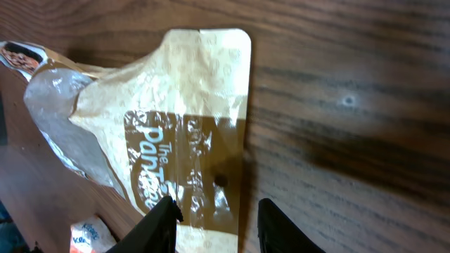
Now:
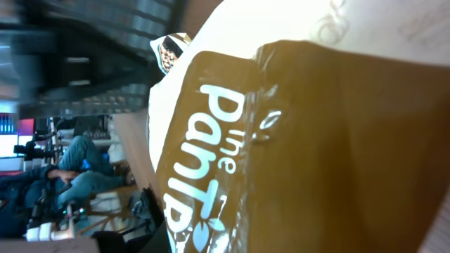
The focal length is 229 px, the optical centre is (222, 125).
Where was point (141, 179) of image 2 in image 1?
[28, 237]
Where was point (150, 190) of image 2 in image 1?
[38, 250]
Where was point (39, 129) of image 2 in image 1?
out of view
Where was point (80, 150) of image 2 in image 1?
out of view
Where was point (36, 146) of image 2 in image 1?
out of view
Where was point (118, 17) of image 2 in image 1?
out of view
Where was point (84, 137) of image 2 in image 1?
out of view
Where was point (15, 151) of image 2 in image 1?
out of view
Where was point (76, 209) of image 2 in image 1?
out of view
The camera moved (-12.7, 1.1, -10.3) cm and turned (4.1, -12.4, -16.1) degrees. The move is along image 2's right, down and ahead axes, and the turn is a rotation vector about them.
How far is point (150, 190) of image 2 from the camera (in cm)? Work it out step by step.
Same point in image 1: (38, 250)
Lens distortion: small
Corrected for the turn = (38, 250) rotated by (-4.1, 12.4, 16.1) degrees = (79, 208)
Parallax in x = 79 - 150 = -71 px
Pixels from centre = 79 - 222 = -143 px
Depth = (focal length * move right - pixels from centre * move ahead) / parallax = (229 * (-12.7) - (-143) * (-10.3)) / (-71) = (-2908.3 - 1472.9) / (-71) = -4381.2 / (-71) = 61.7 cm
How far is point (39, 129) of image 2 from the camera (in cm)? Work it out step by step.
Same point in image 1: out of view, so can't triangulate
Depth: about 227.2 cm
